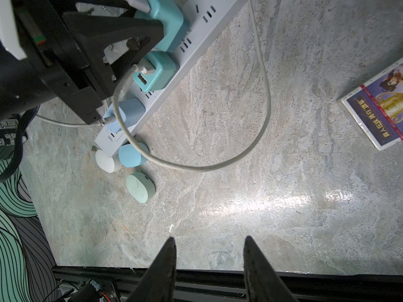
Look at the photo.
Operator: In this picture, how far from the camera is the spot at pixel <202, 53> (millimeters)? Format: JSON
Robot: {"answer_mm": 242}
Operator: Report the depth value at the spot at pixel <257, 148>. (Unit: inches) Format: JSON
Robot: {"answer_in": 9.3}
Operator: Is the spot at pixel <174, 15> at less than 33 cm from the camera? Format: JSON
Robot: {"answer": true}
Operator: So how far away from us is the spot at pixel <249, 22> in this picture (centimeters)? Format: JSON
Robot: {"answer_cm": 21.1}
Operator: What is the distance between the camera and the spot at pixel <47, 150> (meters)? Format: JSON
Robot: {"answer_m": 0.506}
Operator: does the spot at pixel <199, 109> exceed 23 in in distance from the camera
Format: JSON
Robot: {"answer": false}
